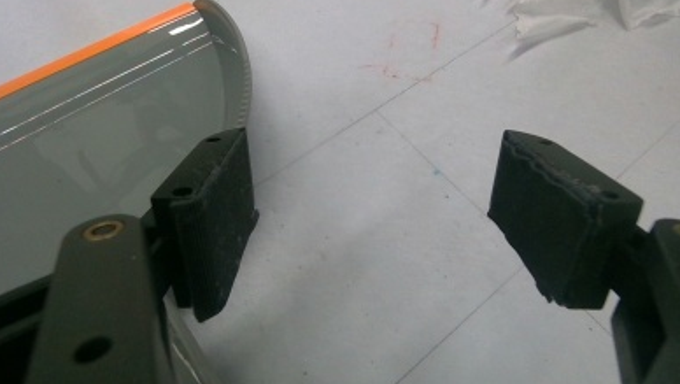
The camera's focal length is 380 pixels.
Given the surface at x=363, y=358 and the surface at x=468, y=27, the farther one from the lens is the surface at x=468, y=27.
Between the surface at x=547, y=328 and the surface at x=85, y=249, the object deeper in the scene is the surface at x=547, y=328.
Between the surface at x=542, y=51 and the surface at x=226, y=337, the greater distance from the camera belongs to the surface at x=542, y=51.
